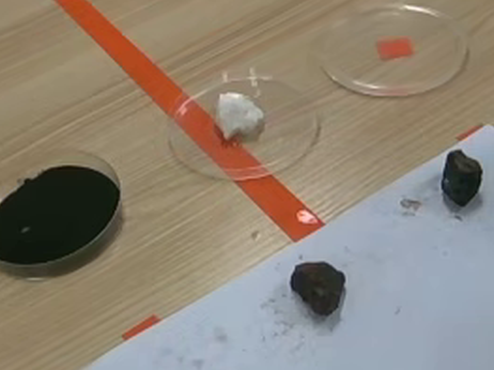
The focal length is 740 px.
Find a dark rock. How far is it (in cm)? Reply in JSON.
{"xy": [316, 280], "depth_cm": 34.9}
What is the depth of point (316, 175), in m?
0.417
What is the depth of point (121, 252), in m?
0.404
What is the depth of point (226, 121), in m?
0.444
